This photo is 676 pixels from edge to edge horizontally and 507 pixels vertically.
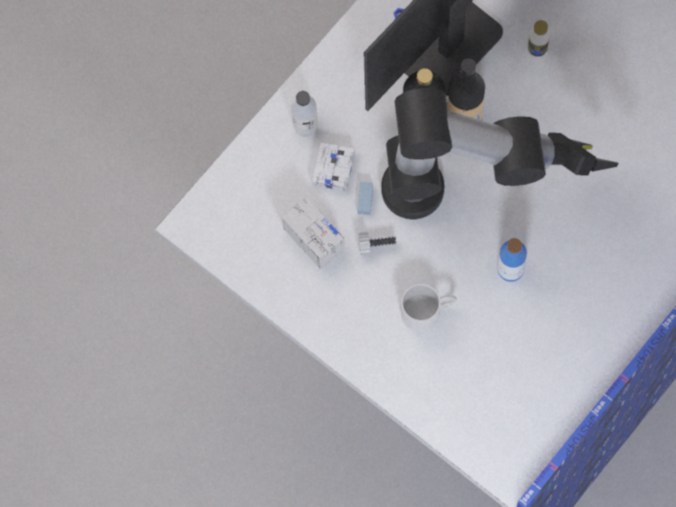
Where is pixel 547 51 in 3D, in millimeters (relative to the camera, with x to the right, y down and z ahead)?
(447, -432, 5007)

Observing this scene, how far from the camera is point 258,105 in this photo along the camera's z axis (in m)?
5.933

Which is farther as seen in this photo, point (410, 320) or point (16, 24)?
point (16, 24)

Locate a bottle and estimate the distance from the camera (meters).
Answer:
(466,91), 4.764 meters

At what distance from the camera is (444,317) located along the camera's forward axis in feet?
15.902

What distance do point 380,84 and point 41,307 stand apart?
1344mm

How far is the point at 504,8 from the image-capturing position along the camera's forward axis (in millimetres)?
5057

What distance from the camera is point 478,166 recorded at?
4946mm

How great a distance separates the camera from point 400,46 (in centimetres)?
476.4

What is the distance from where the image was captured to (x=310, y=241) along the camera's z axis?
4824 mm

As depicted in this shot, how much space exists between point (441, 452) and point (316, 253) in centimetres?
48.1

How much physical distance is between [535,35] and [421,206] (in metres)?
0.435

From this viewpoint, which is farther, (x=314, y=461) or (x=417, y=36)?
(x=314, y=461)

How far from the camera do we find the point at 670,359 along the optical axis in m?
5.177

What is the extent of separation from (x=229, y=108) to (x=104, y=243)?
1.544 feet

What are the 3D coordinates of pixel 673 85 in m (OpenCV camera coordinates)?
(0.713, -0.357, 4.993)

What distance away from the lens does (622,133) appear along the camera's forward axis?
4.962 meters
